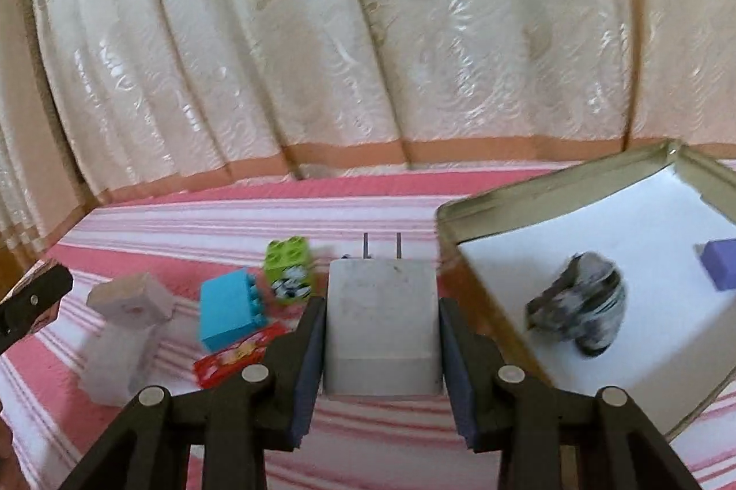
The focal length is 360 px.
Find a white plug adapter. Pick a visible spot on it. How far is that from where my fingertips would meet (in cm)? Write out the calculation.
Where the fingertips would meet: pixel (382, 312), depth ≈ 12.9 cm
White plug adapter: pixel (381, 319), depth ≈ 10.4 cm
Forward = object depth - fingertip depth = 10.4 - 12.9 = -2.5 cm
Right of the fingertips ≈ 0.0 cm
Down from the fingertips ≈ -0.5 cm
Total distance = √(forward² + right² + down²) = √((-2.5)² + 0.0² + (-0.5)²) = 2.5 cm
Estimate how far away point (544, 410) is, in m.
0.061
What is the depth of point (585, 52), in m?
0.299
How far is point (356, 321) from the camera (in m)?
0.105
